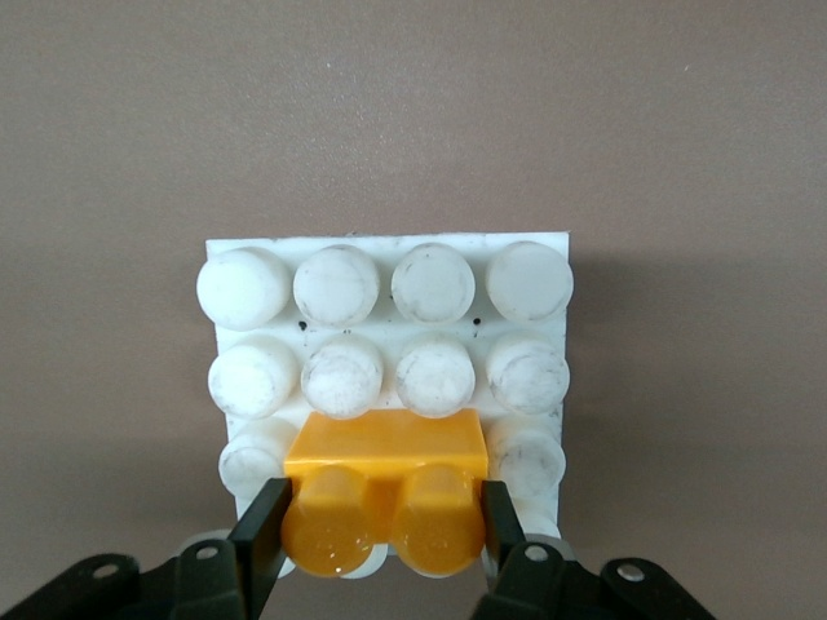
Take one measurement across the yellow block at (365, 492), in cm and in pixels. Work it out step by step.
Physical size ≈ 5.2 cm
Endpoints: (295, 492), (478, 492)
Size in pixels = 478 − 295 = 183 px
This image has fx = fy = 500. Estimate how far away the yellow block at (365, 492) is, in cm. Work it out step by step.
Distance = focal length × physical size / size in pixels = 500 × 5.2 / 183 = 14.2 cm
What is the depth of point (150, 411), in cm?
19.7
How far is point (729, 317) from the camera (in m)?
0.186
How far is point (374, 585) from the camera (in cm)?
21.2
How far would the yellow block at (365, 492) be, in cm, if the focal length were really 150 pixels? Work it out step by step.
Distance = focal length × physical size / size in pixels = 150 × 5.2 / 183 = 4.3 cm
